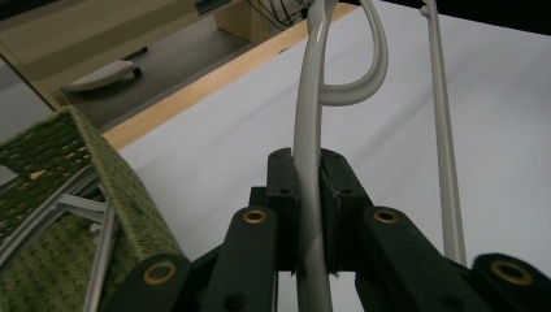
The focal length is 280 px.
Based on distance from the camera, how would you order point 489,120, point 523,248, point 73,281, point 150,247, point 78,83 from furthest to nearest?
point 78,83
point 489,120
point 73,281
point 523,248
point 150,247

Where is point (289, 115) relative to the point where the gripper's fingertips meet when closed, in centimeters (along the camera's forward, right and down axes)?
(30.3, 1.1, -6.6)

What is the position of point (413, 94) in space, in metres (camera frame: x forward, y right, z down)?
(0.405, 0.201, -0.088)

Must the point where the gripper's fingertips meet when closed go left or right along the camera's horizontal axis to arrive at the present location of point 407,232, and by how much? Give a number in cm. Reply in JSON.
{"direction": "right", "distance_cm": 2.1}

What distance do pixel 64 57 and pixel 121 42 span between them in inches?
9.37

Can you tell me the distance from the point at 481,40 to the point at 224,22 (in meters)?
1.84

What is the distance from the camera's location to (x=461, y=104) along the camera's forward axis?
0.38 metres

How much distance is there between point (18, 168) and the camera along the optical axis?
296mm

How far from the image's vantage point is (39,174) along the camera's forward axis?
0.31 m

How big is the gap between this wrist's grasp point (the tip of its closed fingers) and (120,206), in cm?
15.1

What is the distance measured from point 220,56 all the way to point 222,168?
62.58 inches

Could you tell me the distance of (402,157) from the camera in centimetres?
33.3

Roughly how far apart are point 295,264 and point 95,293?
0.917 ft

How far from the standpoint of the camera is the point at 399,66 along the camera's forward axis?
0.45 m

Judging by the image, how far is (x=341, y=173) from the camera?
3.55 inches

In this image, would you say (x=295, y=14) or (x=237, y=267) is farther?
(x=295, y=14)

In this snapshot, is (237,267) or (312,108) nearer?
(237,267)

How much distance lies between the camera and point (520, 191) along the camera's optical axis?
282mm

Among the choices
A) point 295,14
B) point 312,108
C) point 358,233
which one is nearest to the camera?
point 358,233

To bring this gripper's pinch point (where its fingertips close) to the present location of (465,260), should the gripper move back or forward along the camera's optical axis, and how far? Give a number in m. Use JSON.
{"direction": "forward", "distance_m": 0.131}

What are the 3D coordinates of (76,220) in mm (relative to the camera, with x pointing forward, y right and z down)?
(336, -240, 79)

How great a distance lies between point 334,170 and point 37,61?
1461 mm

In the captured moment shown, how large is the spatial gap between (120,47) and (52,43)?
250 mm

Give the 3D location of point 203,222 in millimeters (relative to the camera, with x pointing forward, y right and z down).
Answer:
(315, -80, 76)

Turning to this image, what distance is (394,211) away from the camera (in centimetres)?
7.4

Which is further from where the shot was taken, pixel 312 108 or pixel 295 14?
pixel 295 14

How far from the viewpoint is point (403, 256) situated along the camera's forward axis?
0.190ft
